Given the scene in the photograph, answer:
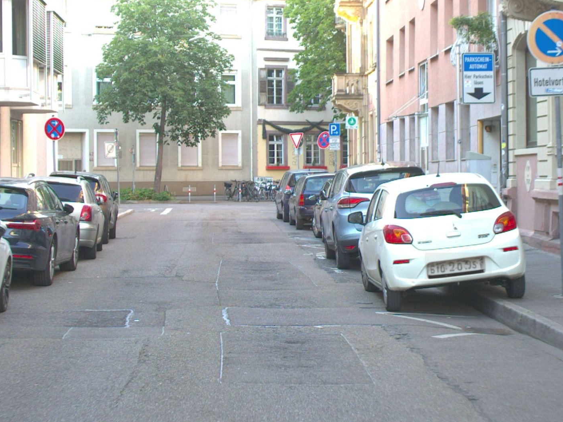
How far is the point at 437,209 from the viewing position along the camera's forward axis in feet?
51.4

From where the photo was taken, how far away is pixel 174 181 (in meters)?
78.4

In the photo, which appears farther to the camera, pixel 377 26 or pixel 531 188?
pixel 377 26

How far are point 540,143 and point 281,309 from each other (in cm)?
1178

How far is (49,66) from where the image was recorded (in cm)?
3773

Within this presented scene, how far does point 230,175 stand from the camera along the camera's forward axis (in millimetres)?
79909

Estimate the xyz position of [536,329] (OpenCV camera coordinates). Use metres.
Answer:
(2.57, 1.19, 13.84)

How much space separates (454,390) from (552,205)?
14.6 m

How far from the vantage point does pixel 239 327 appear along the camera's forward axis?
1411 centimetres

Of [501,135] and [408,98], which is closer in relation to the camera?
[501,135]

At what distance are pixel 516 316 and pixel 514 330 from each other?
35cm

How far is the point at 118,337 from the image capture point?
13.2 m

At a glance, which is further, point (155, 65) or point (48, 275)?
point (155, 65)

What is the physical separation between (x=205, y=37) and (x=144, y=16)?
4.37 m

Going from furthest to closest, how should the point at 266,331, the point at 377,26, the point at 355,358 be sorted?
1. the point at 377,26
2. the point at 266,331
3. the point at 355,358

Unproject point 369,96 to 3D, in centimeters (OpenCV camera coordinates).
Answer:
(340, -441, 5288)

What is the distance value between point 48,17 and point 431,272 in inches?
921

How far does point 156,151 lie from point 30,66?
41843 mm

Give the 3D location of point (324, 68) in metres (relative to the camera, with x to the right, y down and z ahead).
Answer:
(2.33, -7.68, 74.24)

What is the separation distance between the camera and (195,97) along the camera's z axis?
69051 mm

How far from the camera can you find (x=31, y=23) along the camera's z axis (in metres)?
38.6

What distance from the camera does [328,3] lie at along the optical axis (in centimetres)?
7556

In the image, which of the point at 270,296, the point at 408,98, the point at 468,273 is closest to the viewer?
the point at 468,273
